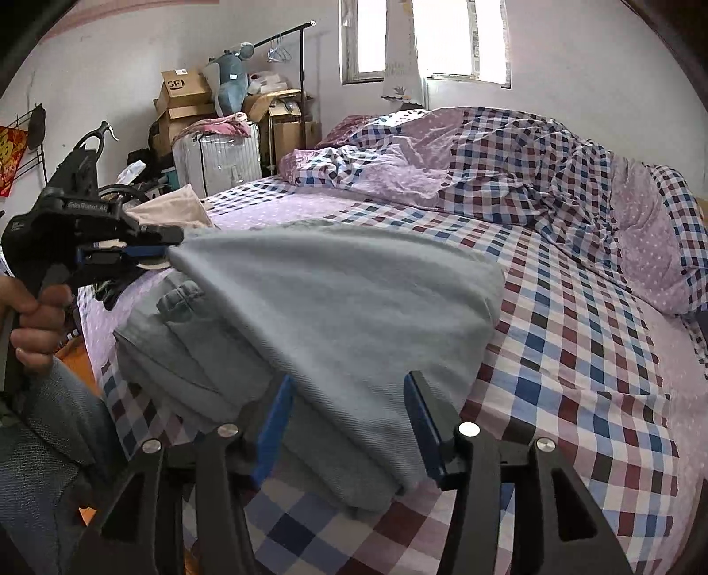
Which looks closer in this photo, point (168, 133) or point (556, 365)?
point (556, 365)

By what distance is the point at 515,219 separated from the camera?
21.80 inches

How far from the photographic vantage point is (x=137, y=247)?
0.632ft

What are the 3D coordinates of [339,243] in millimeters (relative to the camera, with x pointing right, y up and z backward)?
(-7, 47, -199)

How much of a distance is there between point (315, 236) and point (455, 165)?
70.3 cm

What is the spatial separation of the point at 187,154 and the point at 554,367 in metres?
1.522

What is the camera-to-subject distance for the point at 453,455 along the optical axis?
6.5 centimetres

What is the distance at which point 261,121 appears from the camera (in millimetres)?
1212

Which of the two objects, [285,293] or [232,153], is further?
[232,153]

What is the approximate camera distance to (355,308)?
0.168 metres

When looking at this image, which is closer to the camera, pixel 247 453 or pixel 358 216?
pixel 247 453

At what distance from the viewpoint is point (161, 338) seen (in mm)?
214

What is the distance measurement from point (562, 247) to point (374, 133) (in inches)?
29.90

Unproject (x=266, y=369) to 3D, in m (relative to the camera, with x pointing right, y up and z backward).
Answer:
(-0.054, -0.041, -0.169)

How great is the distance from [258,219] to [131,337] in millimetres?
430

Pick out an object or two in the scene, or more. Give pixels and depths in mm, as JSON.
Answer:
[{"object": "grey garment", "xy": [336, 301], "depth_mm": 171}, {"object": "rumpled checked quilt", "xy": [531, 176], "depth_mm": 616}, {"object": "suitcase", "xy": [217, 163], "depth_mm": 1104}]

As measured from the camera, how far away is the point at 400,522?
12.6 cm

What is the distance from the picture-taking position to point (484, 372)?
0.212 metres
